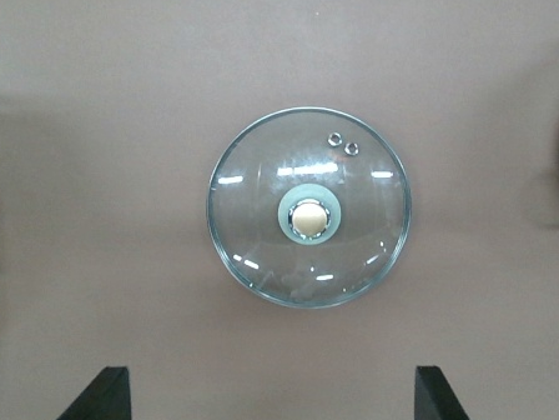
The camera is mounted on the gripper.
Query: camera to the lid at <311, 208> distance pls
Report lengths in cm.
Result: The lid at <311, 208> sits about 54.1 cm away.
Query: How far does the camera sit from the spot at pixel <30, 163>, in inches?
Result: Depth: 22.5 in.
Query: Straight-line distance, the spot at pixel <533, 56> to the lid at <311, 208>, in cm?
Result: About 30.3 cm.
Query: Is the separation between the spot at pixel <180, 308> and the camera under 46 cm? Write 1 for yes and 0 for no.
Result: 0
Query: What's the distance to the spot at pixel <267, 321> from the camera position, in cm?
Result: Somewhere near 59.5 cm.
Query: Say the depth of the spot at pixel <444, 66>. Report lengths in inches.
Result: Close to 20.9 in.
